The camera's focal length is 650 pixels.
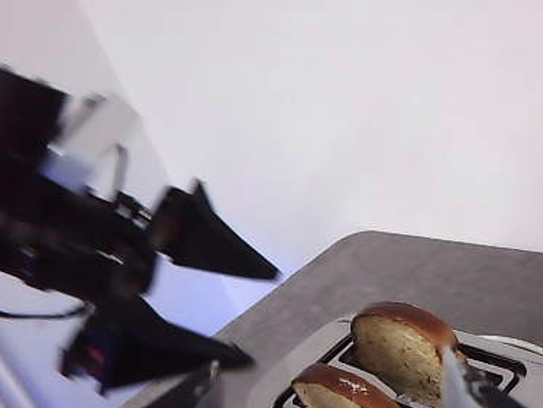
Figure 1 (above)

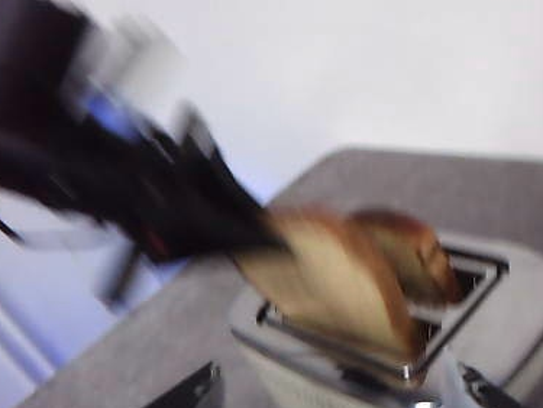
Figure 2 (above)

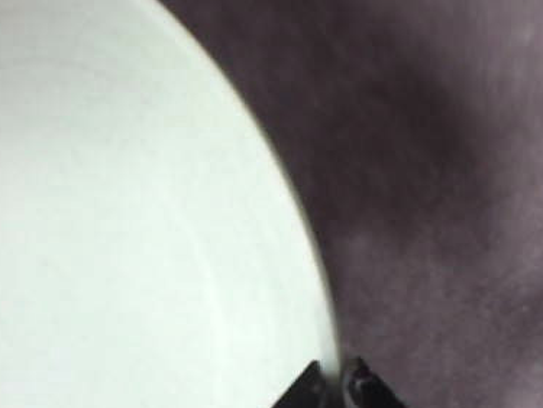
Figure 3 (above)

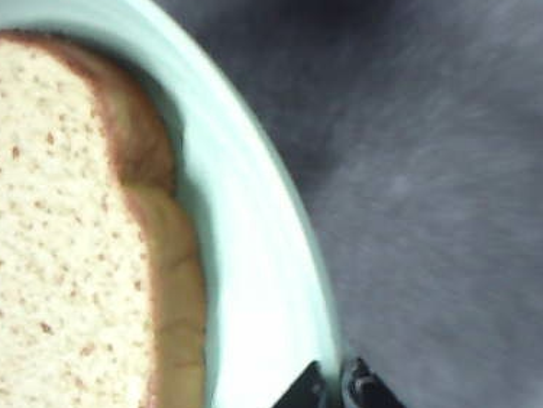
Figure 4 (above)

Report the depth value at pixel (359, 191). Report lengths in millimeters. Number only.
246
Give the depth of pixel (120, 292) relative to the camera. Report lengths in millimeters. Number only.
169
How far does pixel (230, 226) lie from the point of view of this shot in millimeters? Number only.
166
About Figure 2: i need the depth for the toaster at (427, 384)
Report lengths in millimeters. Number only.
364
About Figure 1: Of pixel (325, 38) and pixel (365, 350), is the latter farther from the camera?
No.
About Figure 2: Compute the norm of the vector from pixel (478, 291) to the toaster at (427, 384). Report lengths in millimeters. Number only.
81
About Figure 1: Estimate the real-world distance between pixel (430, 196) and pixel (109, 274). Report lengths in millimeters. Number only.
687
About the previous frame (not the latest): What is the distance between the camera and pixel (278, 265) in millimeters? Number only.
152
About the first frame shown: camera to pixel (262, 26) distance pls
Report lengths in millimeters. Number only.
1100
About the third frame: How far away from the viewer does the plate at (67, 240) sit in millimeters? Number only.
185
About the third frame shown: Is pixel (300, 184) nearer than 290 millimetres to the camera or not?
Yes.
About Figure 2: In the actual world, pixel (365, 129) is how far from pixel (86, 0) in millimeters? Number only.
761
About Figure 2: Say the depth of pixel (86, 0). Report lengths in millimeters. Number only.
1506
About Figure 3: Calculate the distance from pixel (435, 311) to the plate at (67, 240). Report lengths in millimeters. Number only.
102
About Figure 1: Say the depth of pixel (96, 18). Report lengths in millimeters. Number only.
1497
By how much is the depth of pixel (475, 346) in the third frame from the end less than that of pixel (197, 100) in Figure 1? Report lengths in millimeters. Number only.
981
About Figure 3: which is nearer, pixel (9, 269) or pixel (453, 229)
pixel (453, 229)
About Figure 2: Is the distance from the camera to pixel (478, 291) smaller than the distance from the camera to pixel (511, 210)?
Yes.
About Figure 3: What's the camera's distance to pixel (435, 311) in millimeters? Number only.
170
